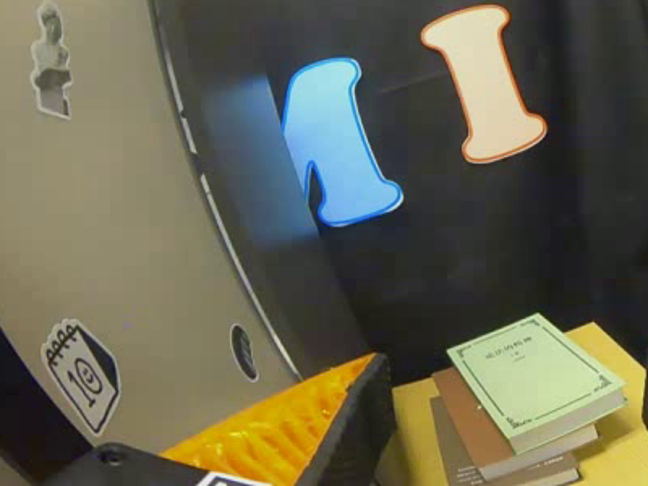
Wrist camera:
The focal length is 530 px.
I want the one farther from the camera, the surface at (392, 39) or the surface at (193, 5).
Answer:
the surface at (392, 39)
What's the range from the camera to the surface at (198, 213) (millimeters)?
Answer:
384mm
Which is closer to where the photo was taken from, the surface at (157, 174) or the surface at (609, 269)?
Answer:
the surface at (157, 174)
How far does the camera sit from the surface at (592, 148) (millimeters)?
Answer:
819mm
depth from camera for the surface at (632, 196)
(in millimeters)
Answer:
804mm
